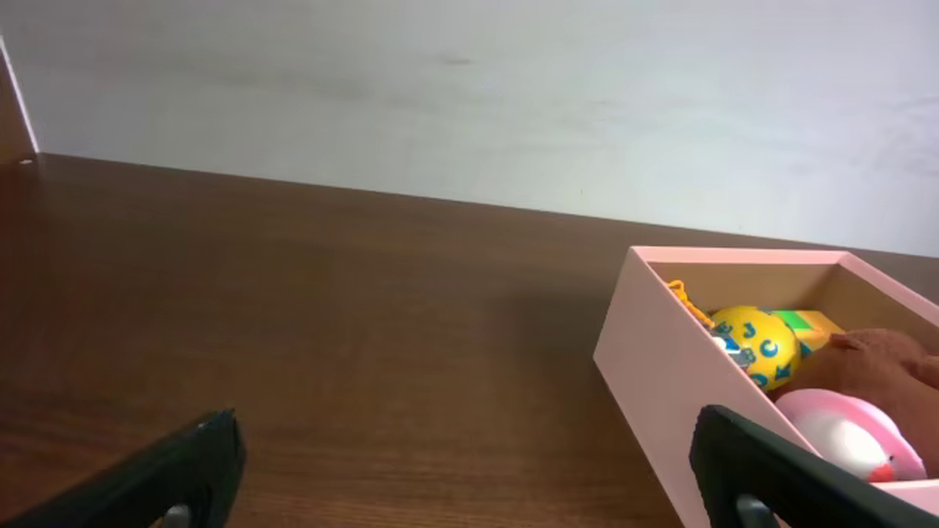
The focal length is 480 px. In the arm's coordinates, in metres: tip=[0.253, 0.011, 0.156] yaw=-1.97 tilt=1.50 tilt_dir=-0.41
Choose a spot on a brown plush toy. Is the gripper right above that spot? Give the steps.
Brown plush toy: at (872, 365)
Going straight down, the gripper lands: below the picture
Error right in the picture ≈ 0.259 m
Error up in the picture ≈ 0.153 m
Picture right, in the arm's axes = (cos(yaw), sin(yaw)) = (cos(-1.97), sin(-1.97)) = (-0.389, -0.921)
Picture up, in the arm's axes = (-sin(yaw), cos(yaw)) = (0.921, -0.389)
Move = error right × picture right + error up × picture up = 0.259 × (-0.389, -0.921) + 0.153 × (0.921, -0.389) = (0.040, -0.298) m
New position = tip + move = (0.253, 0.011) + (0.040, -0.298) = (0.293, -0.287) m
Distance to move = √(0.040² + (-0.298)²) = 0.301 m
Lined up (within 0.02 m)? 0.301 ≥ 0.02, so no
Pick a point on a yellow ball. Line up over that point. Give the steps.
Yellow ball: at (757, 329)
Going straight down, the gripper lands: below the picture
Error right in the picture ≈ 0.217 m
Error up in the picture ≈ 0.200 m
Picture right, in the arm's axes = (cos(yaw), sin(yaw)) = (cos(-1.97), sin(-1.97)) = (-0.389, -0.921)
Picture up, in the arm's axes = (-sin(yaw), cos(yaw)) = (0.921, -0.389)
Move = error right × picture right + error up × picture up = 0.217 × (-0.389, -0.921) + 0.200 × (0.921, -0.389) = (0.100, -0.278) m
New position = tip + move = (0.253, 0.011) + (0.100, -0.278) = (0.353, -0.267) m
Distance to move = √(0.100² + (-0.278)²) = 0.295 m
Lined up to begin with (within 0.02 m)? 0.295 ≥ 0.02, so no
